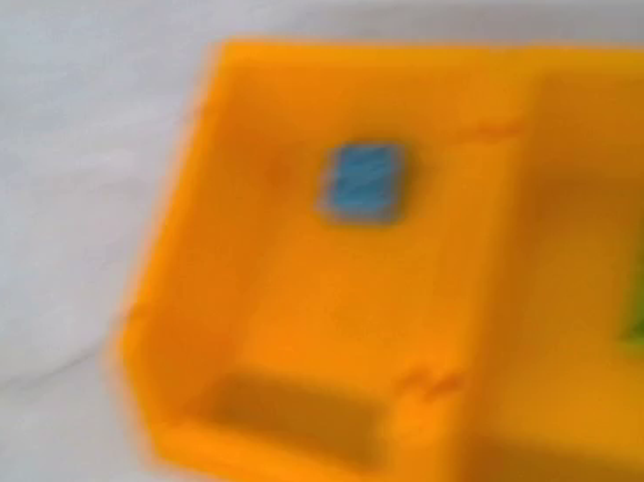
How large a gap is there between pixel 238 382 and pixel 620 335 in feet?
0.546

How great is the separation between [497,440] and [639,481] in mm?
53

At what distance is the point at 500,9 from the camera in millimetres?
354

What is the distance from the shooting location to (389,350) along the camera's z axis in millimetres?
305

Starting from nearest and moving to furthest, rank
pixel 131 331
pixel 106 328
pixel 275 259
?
pixel 131 331, pixel 275 259, pixel 106 328

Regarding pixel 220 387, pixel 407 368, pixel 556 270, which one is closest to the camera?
pixel 407 368

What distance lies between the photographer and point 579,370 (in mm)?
276

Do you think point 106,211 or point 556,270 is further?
point 106,211

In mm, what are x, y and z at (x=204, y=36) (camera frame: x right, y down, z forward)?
(-69, -119, 413)

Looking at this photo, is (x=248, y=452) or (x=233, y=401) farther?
(x=233, y=401)

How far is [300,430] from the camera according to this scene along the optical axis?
1.000 feet

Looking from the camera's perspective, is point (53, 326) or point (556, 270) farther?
point (53, 326)

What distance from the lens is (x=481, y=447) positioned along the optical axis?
27.3cm

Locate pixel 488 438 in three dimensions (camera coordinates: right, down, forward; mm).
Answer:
(67, 80, 276)

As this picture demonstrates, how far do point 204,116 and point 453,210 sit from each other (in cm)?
11.3

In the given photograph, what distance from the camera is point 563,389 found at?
27.5 centimetres

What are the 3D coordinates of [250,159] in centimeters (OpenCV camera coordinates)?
(-3.3, -3.7, 31.6)

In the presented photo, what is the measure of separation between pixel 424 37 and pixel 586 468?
0.219 metres

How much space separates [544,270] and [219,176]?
142 mm

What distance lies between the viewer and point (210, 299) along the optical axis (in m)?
0.301

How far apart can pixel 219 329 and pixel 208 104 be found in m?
0.099

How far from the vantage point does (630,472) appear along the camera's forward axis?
0.258 meters

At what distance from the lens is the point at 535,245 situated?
29.9 centimetres
